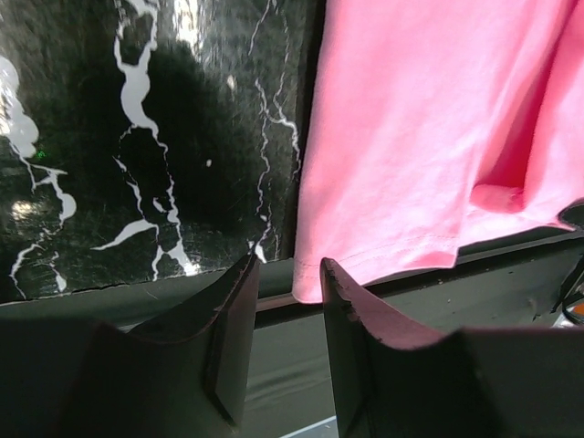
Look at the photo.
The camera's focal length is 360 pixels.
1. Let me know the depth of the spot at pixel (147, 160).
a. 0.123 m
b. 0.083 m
a
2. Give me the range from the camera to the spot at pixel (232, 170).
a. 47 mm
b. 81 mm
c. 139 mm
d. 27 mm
c
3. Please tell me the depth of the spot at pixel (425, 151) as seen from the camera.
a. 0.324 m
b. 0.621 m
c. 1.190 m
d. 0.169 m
d
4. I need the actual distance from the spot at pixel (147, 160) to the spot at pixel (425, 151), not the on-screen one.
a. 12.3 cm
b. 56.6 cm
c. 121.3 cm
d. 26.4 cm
a
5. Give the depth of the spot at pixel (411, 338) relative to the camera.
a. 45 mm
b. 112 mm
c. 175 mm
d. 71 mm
d
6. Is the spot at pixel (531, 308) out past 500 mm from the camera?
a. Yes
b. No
b
